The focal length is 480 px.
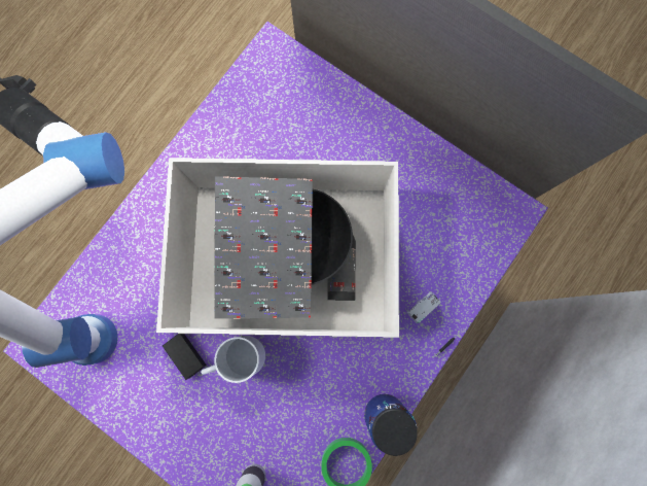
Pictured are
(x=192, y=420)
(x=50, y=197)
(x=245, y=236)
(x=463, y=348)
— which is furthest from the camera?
(x=463, y=348)

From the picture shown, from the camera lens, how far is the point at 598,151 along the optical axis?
0.902m

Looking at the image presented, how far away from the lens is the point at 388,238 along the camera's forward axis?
0.907 meters

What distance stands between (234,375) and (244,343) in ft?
0.217

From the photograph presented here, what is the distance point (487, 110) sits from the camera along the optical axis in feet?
3.323

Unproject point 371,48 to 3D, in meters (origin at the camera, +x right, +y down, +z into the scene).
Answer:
(0.109, -0.437, 1.088)

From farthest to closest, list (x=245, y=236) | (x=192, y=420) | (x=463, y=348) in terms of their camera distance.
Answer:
(x=463, y=348) > (x=192, y=420) > (x=245, y=236)

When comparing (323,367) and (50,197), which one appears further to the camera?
(323,367)

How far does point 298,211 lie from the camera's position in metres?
0.852

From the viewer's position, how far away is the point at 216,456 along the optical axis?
0.926 m

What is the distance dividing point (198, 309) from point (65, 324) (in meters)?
0.240

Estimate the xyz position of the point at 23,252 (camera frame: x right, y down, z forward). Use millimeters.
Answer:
(-1189, 39, 1913)

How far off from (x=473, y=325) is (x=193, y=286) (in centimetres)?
123.2

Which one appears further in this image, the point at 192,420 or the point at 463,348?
the point at 463,348

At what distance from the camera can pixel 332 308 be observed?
96.5 cm

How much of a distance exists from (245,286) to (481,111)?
62.2 cm

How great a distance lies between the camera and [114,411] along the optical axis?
942mm

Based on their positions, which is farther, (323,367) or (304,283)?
(323,367)

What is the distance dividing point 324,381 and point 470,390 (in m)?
0.889

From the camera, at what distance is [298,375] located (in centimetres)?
94.8

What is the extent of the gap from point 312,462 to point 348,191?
540 mm

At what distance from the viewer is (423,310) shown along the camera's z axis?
941 mm

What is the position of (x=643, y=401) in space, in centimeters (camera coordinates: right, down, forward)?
(56.3, 27.8, 84.6)
